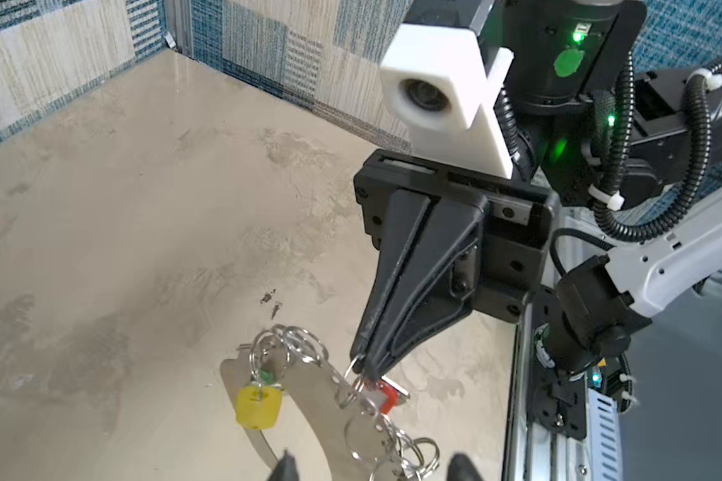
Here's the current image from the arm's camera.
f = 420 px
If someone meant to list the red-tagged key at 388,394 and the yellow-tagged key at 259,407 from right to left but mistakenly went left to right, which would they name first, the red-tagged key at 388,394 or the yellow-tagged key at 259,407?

the yellow-tagged key

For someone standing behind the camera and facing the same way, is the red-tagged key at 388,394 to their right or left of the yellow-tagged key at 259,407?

right

